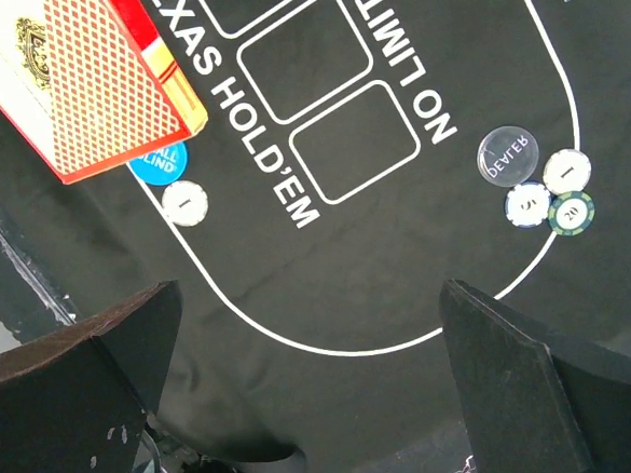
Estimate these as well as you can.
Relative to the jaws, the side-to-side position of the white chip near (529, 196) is 18.7 cm to the right.
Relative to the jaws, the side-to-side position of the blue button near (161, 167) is 12.5 cm to the left.
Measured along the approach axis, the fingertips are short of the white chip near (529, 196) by 19.3 cm.
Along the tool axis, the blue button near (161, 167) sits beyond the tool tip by 21.0 cm.
